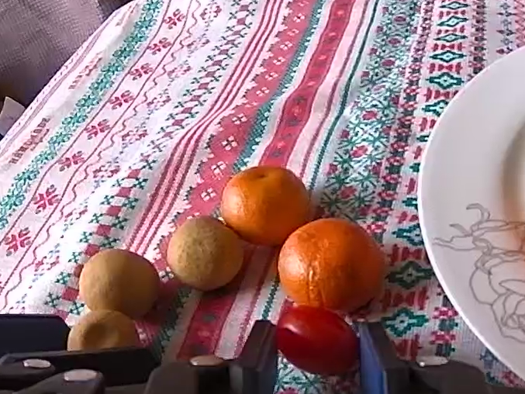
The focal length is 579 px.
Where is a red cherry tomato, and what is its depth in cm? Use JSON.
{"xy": [317, 339], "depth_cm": 16.3}
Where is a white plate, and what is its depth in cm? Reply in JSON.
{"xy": [509, 82], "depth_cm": 23.4}
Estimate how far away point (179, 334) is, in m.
0.20
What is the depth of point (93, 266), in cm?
19.9
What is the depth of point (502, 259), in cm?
17.5
